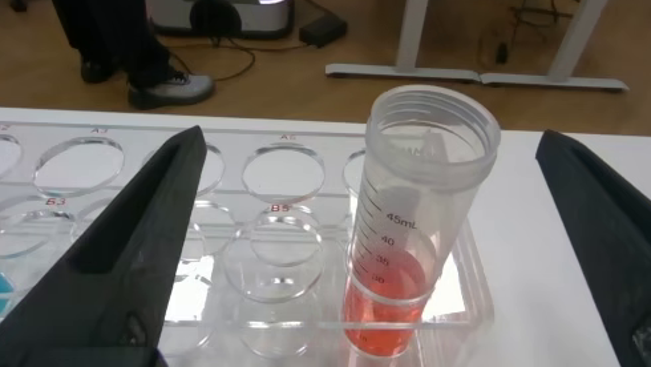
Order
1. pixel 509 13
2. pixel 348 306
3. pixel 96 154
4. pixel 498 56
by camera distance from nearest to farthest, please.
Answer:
pixel 348 306 < pixel 96 154 < pixel 498 56 < pixel 509 13

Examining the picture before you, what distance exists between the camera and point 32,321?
7.8 cm

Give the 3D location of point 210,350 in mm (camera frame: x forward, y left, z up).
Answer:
(176, 46, -66)

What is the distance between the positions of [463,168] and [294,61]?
1641 mm

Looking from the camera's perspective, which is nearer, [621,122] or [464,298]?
[464,298]

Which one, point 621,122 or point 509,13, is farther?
point 509,13

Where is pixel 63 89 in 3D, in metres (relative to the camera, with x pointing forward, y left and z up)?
(1.469, 0.896, 0.321)

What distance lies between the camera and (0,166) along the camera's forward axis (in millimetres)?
237

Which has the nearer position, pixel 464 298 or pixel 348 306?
pixel 348 306

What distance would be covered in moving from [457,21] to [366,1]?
45.8 centimetres

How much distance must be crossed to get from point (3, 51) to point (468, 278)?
6.552 ft

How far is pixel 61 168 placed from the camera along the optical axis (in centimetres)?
23.9

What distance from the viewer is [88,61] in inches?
58.71

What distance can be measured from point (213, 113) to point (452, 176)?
1401 millimetres

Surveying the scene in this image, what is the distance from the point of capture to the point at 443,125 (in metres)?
0.096

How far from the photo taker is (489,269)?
208 millimetres

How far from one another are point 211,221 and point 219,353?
0.206 ft

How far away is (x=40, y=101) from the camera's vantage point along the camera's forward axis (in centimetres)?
141.4

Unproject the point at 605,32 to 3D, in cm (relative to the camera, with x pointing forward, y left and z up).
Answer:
(197.5, -134.9, 72.6)

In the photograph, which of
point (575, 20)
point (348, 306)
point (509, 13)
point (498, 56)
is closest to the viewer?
point (348, 306)

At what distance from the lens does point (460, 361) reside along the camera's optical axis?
17.8 centimetres

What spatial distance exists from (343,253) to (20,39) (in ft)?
6.604

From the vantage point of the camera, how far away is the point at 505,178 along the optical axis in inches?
9.85
